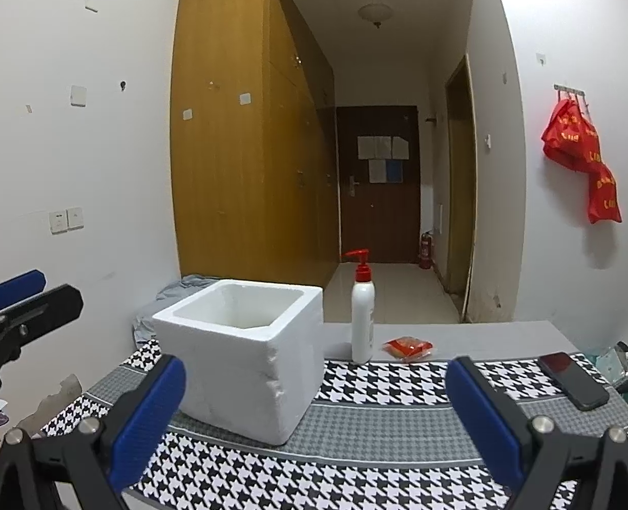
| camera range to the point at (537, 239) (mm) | 1206 |
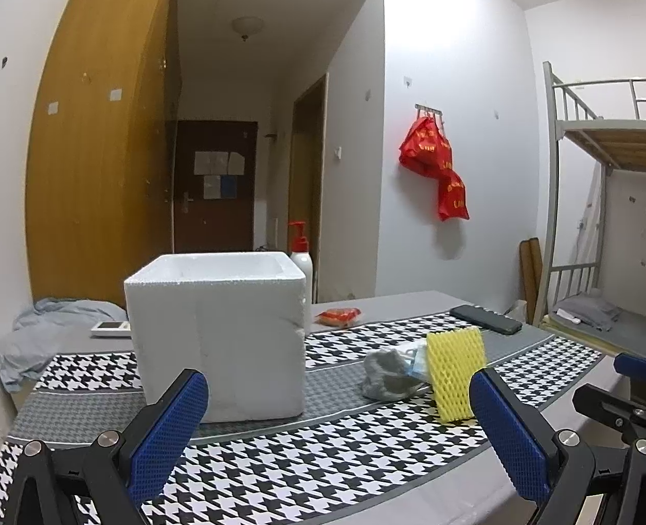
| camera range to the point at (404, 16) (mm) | 1449 |
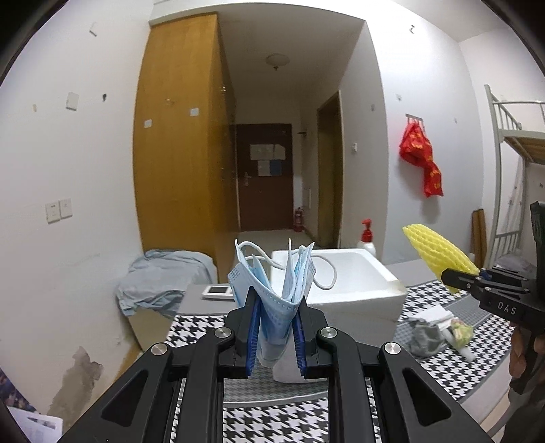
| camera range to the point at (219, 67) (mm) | 1530 |
